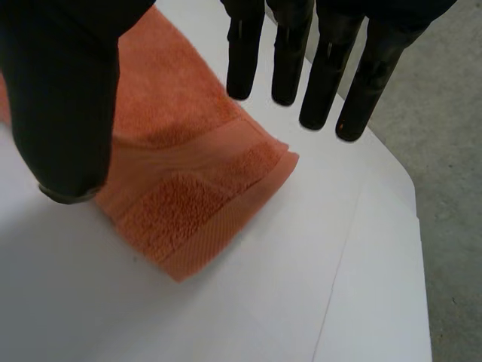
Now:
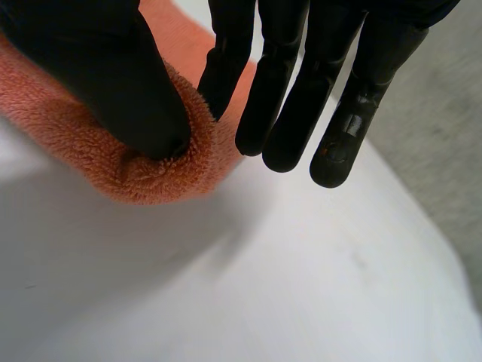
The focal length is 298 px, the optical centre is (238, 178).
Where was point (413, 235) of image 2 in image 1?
[356, 150]
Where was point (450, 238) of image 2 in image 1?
[404, 160]
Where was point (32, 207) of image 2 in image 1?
out of view
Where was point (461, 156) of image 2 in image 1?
[406, 76]
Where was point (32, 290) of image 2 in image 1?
out of view
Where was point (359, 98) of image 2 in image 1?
moved
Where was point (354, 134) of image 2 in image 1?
moved
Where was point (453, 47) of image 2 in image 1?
out of view
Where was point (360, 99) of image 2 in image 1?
moved
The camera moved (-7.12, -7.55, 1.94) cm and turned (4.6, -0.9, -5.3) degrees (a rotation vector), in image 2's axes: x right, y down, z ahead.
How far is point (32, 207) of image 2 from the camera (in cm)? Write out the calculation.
Match in image 1: out of view, so can't triangulate
Depth by eye ≈ 12.2 cm
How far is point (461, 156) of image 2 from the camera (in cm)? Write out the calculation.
Match in image 1: (406, 76)
Lens distortion: small
With the camera's turn undone = (406, 76) rotated by (-4.6, 0.9, 5.3) degrees = (416, 117)
Disparity in x = 416 - 461 = -45 px
Pixels from centre = 416 - 238 = 178 px
Depth = (focal length * move right - pixels from centre * move ahead) / disparity = (298 * (-7.12) - 178 * 1.94) / (-45) = (-2121.76 - 345.32) / (-45) = -2467.08 / (-45) = 54.8 cm
